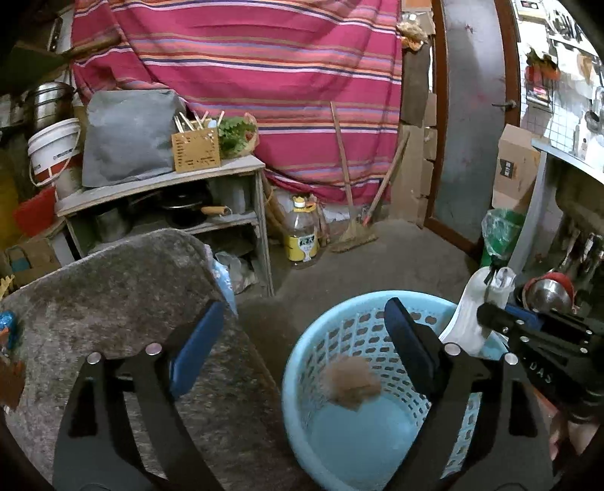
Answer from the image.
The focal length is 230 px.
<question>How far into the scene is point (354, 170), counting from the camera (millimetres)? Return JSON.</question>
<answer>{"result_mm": 1316}</answer>
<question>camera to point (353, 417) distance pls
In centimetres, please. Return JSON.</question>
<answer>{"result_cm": 30.3}</answer>
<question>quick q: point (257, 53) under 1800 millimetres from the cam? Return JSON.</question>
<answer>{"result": true}</answer>
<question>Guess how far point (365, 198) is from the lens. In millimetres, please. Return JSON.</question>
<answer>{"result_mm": 1437}</answer>
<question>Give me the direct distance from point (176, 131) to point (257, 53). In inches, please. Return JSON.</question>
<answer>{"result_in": 22.5}</answer>
